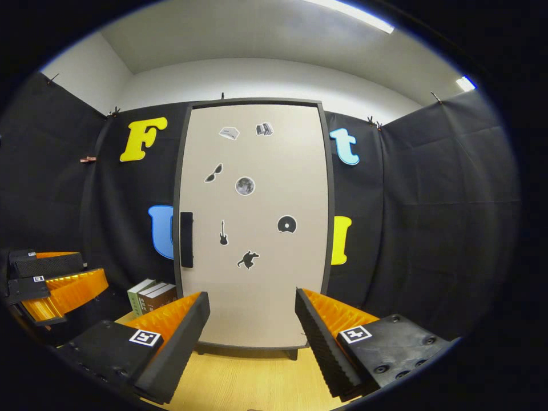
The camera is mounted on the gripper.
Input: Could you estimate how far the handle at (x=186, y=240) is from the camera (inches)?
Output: approx. 15.1 inches
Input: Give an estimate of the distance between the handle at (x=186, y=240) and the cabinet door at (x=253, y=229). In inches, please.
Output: approx. 6.4 inches
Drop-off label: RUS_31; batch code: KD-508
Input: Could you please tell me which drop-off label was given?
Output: The drop-off label given is RUS_31.
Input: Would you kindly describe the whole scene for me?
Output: A pale panel with a dark frame and several black, white and grey stickers stands in the centre, in front of black fabric hung with large yellow and blue letters. Black and orange gripper fingers with square printed markers reach in from the bottom, and a few books sit at the lower left. Above, there is a white wall and a ceiling with lights.
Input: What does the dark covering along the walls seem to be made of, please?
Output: Black fabric
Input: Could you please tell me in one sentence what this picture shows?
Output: It is a fisheye view of a pale cabinet with a dark frame and stickers on its front, with gripper fingers in the foreground and dark fabric behind.
